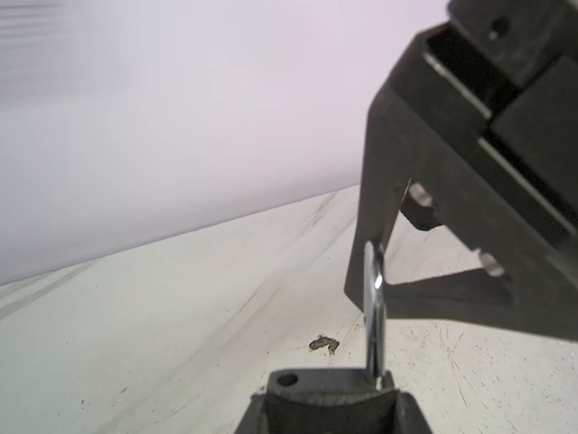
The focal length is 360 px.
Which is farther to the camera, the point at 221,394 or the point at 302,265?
the point at 302,265

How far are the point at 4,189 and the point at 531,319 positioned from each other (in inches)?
23.13

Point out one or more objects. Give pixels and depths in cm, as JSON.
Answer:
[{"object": "grey padlock", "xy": [331, 429], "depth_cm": 8.5}]

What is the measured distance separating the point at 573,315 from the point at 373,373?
47 mm

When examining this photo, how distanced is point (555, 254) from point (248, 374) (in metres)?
0.35

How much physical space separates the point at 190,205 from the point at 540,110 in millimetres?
565

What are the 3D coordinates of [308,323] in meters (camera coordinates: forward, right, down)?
(0.412, 0.024, 0.113)

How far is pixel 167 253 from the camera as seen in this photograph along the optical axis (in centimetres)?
54.1

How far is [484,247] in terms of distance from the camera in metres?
0.07

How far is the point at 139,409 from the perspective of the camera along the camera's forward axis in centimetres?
35.3

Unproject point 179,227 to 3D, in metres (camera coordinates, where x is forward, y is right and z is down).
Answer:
(0.599, -0.168, 0.016)

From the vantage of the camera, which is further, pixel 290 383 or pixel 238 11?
pixel 238 11

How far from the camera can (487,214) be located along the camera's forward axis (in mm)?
68

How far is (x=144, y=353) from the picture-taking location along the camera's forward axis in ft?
1.33

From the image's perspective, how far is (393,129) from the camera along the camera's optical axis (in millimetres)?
73

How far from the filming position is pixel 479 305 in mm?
87

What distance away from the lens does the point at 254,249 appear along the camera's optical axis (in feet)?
1.74

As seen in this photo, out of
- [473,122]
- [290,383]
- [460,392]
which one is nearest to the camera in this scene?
[473,122]
